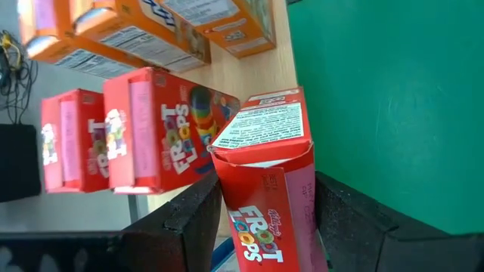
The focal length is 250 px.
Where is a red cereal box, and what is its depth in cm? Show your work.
Location: (169, 114)
Edge pixels: (170, 74), (175, 188)
Apparent size = sqrt((175 - 170)**2 + (188 - 74)**2) = 114 px
True size ~ 7.1 cm
Distance = focal length * true size / apparent size = 250 * 7.1 / 114 = 15.6 cm
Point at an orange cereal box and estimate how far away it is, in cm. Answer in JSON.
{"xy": [71, 52], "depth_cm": 19.1}
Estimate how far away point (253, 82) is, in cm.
24.3
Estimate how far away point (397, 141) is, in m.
0.319
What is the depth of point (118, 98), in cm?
14.2
